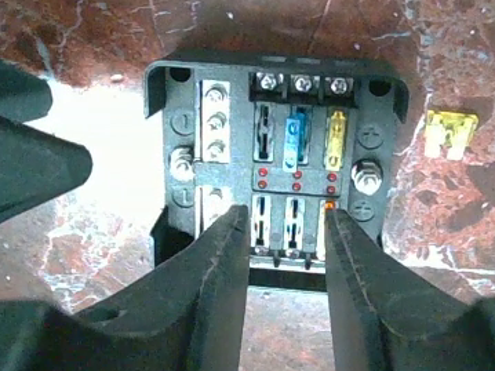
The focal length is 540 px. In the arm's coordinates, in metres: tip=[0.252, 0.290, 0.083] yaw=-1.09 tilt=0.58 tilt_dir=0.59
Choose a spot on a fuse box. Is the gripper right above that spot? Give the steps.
Fuse box: at (284, 138)
Where the gripper would land: (283, 165)
Gap right in the image: about 0.000 m
Gap up in the image: about 0.009 m
Image right, in the arm's axes = (cos(yaw), sin(yaw)) = (cos(-1.09), sin(-1.09)) = (0.462, -0.887)
Image up, in the arm's axes = (-sin(yaw), cos(yaw)) = (0.887, 0.462)
Move = gap right * image right + gap up * image up = 0.000 * (0.462, -0.887) + 0.009 * (0.887, 0.462) = (0.008, 0.004) m
Goal = tip + move = (0.252, 0.290) + (0.008, 0.004) = (0.260, 0.294) m
Length of the move = sqrt(0.008^2 + 0.004^2) = 0.009 m
Lined up (within 0.02 m)? 0.009 < 0.02, so yes
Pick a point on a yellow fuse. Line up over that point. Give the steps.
Yellow fuse: at (447, 128)
Where the gripper would land: (283, 165)
Gap right in the image: about 0.061 m
Gap up in the image: about 0.007 m
Image right, in the arm's axes = (cos(yaw), sin(yaw)) = (cos(-1.09), sin(-1.09)) = (0.462, -0.887)
Image up, in the arm's axes = (-sin(yaw), cos(yaw)) = (0.887, 0.462)
Move = gap right * image right + gap up * image up = 0.061 * (0.462, -0.887) + 0.007 * (0.887, 0.462) = (0.034, -0.051) m
Goal = tip + move = (0.252, 0.290) + (0.034, -0.051) = (0.286, 0.239) m
Length of the move = sqrt(0.034^2 + (-0.051)^2) = 0.061 m
Lined up before moving (within 0.02 m)? 0.061 >= 0.02, so no
